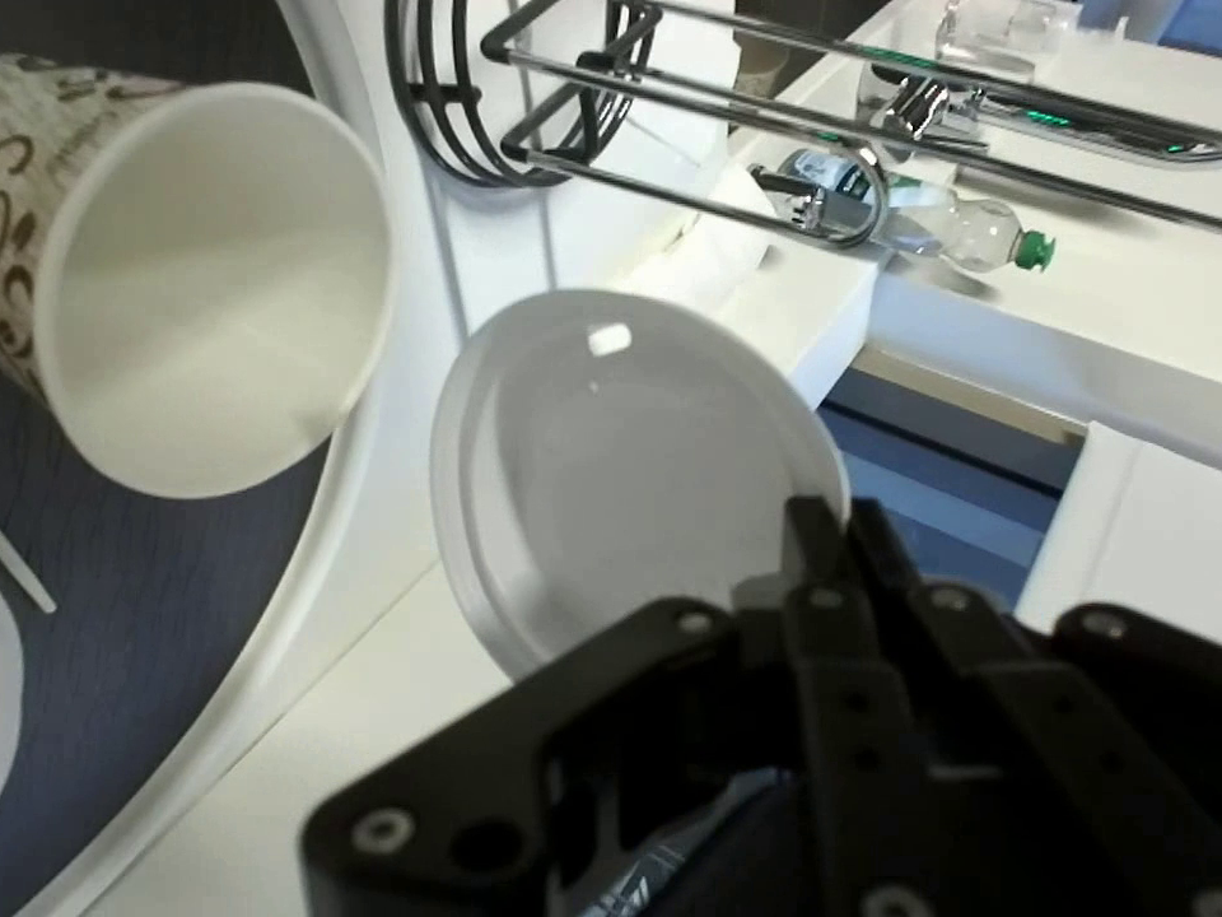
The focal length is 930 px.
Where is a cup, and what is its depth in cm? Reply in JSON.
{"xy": [85, 214], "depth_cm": 17.0}
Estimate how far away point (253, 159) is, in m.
0.207
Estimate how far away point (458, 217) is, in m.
0.453
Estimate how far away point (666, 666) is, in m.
0.110
